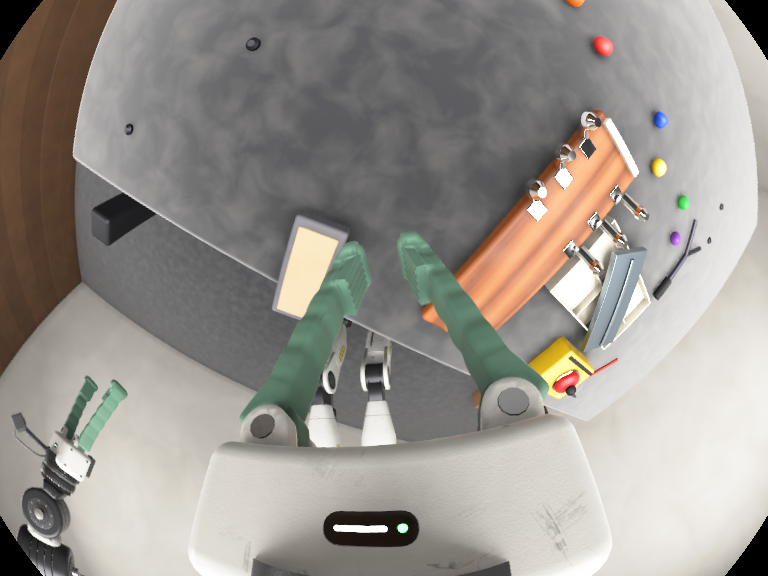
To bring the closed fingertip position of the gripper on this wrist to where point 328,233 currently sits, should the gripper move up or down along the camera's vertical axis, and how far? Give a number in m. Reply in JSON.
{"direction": "up", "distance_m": 0.038}

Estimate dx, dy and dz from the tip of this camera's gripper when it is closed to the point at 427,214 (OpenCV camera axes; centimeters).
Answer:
(4.8, -6.1, 10.9)

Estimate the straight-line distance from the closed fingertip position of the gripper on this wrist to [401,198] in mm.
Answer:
126

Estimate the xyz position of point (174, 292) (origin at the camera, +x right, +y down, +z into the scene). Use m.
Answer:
(-1.265, 0.027, 1.281)

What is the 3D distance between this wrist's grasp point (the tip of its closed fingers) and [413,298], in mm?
180

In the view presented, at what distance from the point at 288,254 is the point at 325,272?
1.84 inches

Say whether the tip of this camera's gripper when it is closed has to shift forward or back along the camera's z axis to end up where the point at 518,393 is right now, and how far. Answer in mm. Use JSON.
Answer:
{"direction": "back", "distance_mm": 110}

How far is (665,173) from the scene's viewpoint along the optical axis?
0.224m

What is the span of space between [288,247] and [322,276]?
0.051 meters

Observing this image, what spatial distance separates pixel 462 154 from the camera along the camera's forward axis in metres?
0.246

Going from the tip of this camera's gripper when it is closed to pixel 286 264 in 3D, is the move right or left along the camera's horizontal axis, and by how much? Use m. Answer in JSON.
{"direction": "left", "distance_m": 0.111}

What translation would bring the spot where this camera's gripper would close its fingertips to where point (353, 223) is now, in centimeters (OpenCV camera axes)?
(-3.3, -5.2, 11.4)

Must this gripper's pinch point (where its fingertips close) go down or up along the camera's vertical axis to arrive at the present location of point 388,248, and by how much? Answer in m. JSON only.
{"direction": "up", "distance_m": 0.026}

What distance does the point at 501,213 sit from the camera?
28.2cm

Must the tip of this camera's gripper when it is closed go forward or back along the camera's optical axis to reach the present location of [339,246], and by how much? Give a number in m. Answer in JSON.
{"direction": "forward", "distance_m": 0.106}

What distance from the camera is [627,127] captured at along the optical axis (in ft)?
0.660

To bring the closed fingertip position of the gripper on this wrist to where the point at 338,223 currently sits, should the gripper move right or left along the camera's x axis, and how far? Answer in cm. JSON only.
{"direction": "left", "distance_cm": 4.9}

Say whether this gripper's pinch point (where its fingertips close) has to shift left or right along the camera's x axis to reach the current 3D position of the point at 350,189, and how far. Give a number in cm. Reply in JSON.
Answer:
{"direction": "left", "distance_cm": 3.5}

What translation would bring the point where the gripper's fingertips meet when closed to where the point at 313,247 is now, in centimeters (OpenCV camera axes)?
(-7.5, -2.4, 10.2)

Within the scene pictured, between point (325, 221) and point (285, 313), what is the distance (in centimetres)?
13.6
